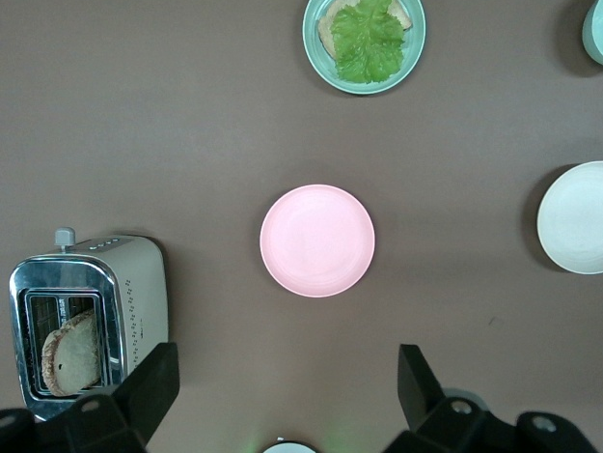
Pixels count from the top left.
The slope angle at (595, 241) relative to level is 4°.
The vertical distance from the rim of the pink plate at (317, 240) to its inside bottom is 1.5 centimeters.
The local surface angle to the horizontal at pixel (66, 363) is 66°.
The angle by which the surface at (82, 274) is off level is 2°.
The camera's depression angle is 81°.
